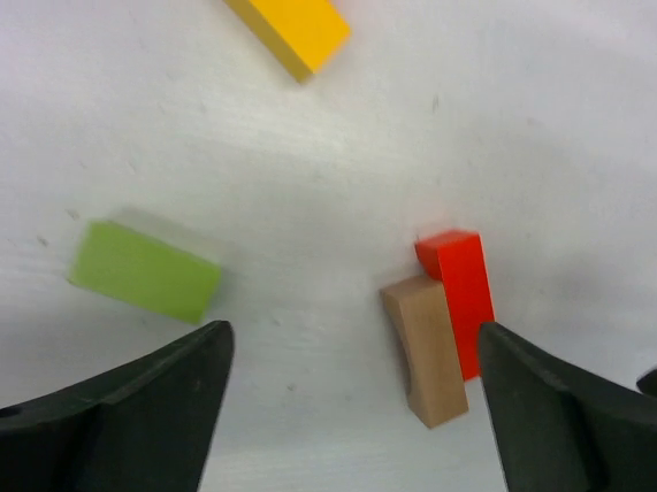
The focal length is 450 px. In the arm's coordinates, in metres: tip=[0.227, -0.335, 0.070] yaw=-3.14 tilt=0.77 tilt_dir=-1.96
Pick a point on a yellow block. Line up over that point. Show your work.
Yellow block: pixel (303, 31)
Spot straight below the gripper: (296, 303)
Offset right in the image: about -0.004 m
Offset up in the image: about 0.117 m
Image right, in the arm's axes = (cos(yaw), sin(yaw)) = (cos(-3.14), sin(-3.14)) = (-1.000, -0.002)
Image up, in the arm's axes = (-sin(yaw), cos(yaw)) = (0.002, -1.000)
Move = offset right * image right + offset up * image up = -0.004 * (-1.000, -0.002) + 0.117 * (0.002, -1.000) = (0.004, -0.117) m
Goal = tip + move = (0.227, -0.335) + (0.004, -0.117) = (0.231, -0.452) m
Length of the move = sqrt(0.004^2 + (-0.117)^2) = 0.117 m
Already lined up (within 0.02 m)? 0.117 >= 0.02, so no
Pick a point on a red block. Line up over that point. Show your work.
Red block: pixel (451, 255)
Spot straight below the gripper: (296, 303)
Offset right in the image: about 0.072 m
Offset up in the image: about 0.026 m
Image right, in the arm's axes = (cos(yaw), sin(yaw)) = (cos(-3.14), sin(-3.14)) = (-1.000, -0.002)
Image up, in the arm's axes = (-sin(yaw), cos(yaw)) = (0.002, -1.000)
Move = offset right * image right + offset up * image up = 0.072 * (-1.000, -0.002) + 0.026 * (0.002, -1.000) = (-0.072, -0.026) m
Goal = tip + move = (0.227, -0.335) + (-0.072, -0.026) = (0.155, -0.361) m
Length of the move = sqrt((-0.072)^2 + (-0.026)^2) = 0.077 m
Already lined up (within 0.02 m)? 0.077 >= 0.02, so no
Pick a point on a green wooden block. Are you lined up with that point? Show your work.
Green wooden block: pixel (123, 264)
Spot straight below the gripper: (296, 303)
Offset right in the image: about -0.072 m
Offset up in the image: about 0.027 m
Image right, in the arm's axes = (cos(yaw), sin(yaw)) = (cos(-3.14), sin(-3.14)) = (-1.000, -0.002)
Image up, in the arm's axes = (-sin(yaw), cos(yaw)) = (0.002, -1.000)
Move = offset right * image right + offset up * image up = -0.072 * (-1.000, -0.002) + 0.027 * (0.002, -1.000) = (0.072, -0.027) m
Goal = tip + move = (0.227, -0.335) + (0.072, -0.027) = (0.299, -0.362) m
Length of the move = sqrt(0.072^2 + (-0.027)^2) = 0.077 m
Lined up (within 0.02 m)? 0.077 >= 0.02, so no
